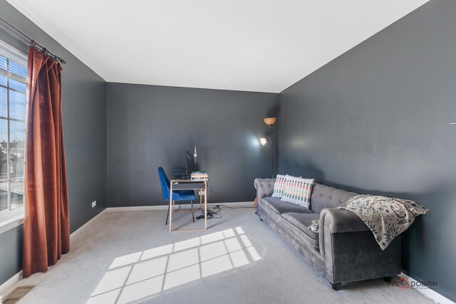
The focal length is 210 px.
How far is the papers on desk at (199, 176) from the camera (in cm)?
351.0
